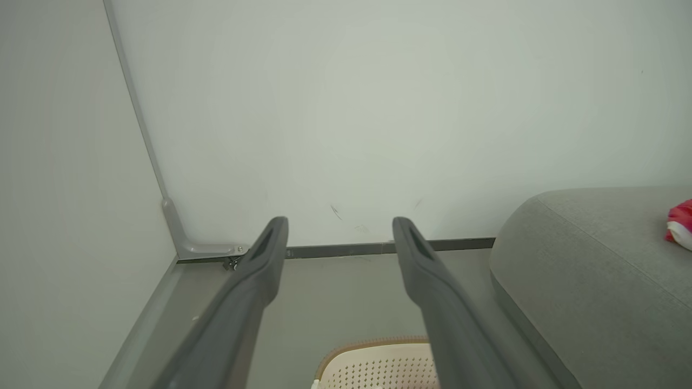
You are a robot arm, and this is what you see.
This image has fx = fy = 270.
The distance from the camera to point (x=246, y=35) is sixty-three centimetres.
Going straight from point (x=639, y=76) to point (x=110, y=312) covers one hundred forty-eight centimetres.
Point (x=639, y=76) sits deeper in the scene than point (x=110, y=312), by twenty-one centimetres.
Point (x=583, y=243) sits forty-seven centimetres from the camera.
